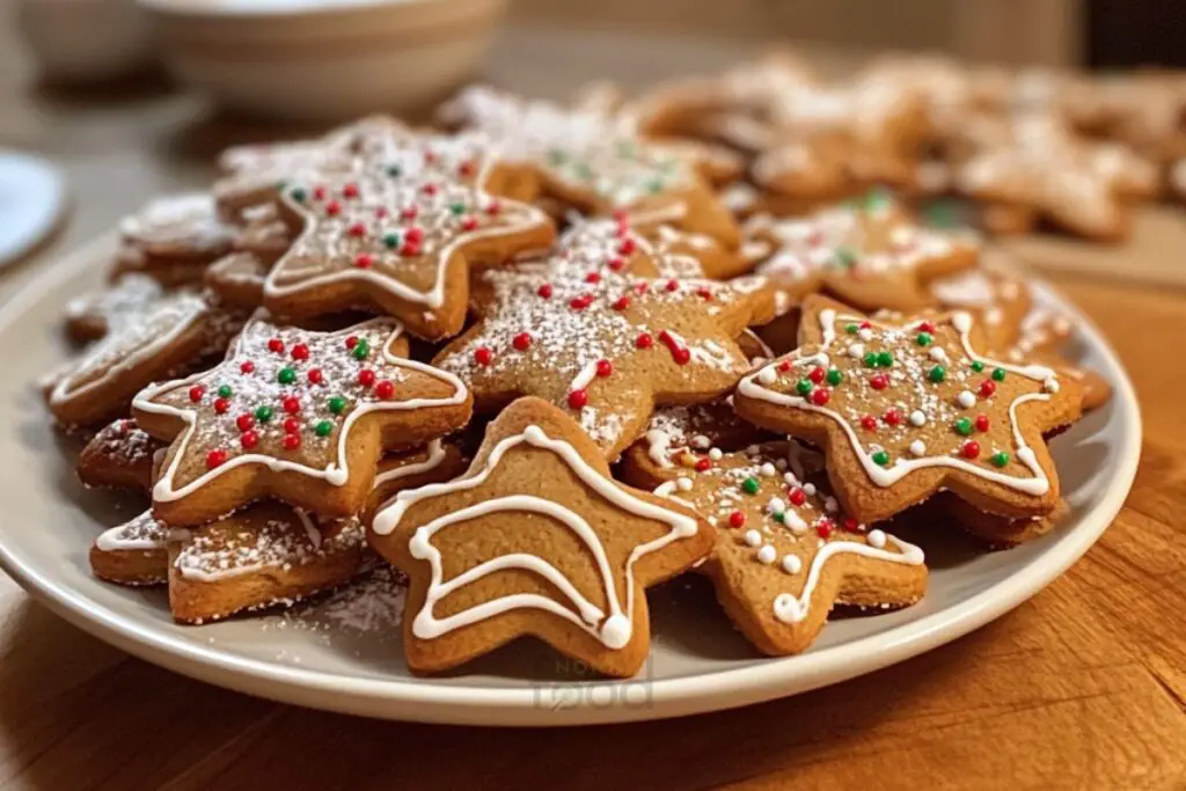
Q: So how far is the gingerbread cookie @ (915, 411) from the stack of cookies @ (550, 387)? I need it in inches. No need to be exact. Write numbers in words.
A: three inches
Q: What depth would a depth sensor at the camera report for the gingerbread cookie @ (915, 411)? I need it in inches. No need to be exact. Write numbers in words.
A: seventeen inches
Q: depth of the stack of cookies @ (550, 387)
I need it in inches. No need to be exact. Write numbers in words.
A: seventeen inches
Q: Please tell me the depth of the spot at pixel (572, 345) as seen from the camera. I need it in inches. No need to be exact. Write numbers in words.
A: seventeen inches
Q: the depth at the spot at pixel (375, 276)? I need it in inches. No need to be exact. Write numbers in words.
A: eighteen inches
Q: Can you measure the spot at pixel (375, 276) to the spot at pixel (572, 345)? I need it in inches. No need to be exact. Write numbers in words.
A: two inches
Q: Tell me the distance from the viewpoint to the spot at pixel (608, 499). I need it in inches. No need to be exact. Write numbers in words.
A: sixteen inches
